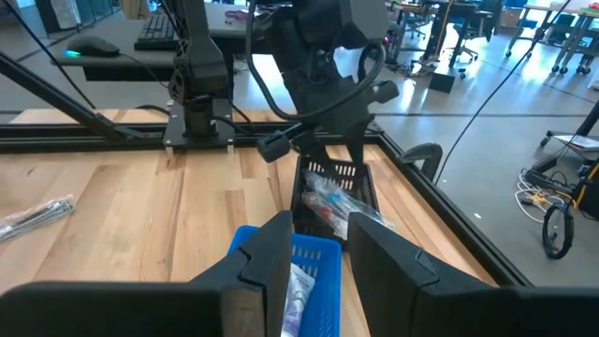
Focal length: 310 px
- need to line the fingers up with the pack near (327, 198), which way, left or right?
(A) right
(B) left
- A
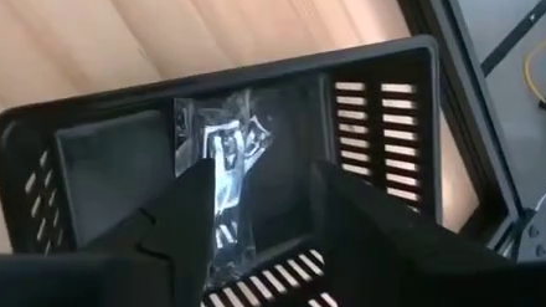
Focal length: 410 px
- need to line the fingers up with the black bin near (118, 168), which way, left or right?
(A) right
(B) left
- B
